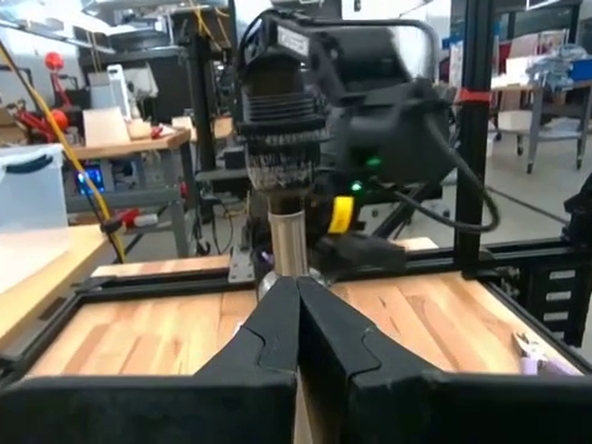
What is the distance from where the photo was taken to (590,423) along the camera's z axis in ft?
0.13

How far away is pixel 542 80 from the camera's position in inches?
183.70

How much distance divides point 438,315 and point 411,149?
1.280ft

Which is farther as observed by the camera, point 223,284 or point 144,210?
point 144,210

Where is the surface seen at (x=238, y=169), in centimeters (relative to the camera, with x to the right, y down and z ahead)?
(-17.2, -15.6, 118.2)

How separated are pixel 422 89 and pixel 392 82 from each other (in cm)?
6.6

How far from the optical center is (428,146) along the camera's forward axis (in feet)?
1.06

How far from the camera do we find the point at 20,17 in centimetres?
434.3

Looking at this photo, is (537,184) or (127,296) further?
(537,184)

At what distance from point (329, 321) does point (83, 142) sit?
2.57 m

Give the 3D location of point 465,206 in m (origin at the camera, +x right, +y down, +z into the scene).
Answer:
(0.296, -0.027, 0.724)

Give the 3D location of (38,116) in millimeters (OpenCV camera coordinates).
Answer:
(-1484, -610, 2186)

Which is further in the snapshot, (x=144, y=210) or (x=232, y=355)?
(x=144, y=210)

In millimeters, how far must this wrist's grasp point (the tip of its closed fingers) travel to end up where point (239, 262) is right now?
725

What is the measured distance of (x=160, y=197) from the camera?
2.40 meters

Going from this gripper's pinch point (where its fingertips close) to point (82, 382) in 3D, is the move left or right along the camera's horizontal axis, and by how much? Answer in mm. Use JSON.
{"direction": "left", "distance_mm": 20}

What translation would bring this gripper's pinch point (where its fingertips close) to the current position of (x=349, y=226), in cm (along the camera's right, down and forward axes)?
(4.9, -1.6, 27.8)

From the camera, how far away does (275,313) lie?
0.08m

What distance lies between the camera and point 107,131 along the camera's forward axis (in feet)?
7.29

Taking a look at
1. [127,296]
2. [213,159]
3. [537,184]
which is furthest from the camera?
[537,184]

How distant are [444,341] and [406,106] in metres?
0.38

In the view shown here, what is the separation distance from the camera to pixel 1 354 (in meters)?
0.53

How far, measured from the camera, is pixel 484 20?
64.4 centimetres

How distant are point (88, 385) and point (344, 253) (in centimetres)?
34.7

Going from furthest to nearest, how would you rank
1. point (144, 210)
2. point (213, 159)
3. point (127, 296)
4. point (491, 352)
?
point (144, 210)
point (213, 159)
point (127, 296)
point (491, 352)

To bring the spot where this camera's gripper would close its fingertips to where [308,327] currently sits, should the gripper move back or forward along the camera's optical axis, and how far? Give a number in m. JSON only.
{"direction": "back", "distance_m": 0.025}

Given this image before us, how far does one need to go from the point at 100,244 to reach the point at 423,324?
31.43 inches
